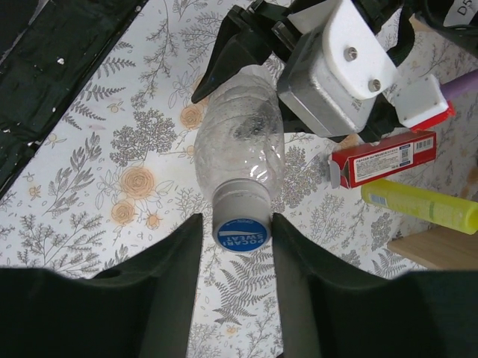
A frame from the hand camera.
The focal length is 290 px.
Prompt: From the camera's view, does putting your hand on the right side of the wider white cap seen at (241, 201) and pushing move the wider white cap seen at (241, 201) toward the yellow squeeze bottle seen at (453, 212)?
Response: no

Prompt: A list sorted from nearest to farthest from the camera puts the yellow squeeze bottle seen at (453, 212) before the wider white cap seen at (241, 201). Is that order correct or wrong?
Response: wrong

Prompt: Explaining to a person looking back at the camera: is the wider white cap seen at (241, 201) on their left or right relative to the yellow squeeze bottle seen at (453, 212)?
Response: right

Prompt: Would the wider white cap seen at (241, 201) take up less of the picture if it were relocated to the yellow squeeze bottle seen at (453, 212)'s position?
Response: yes

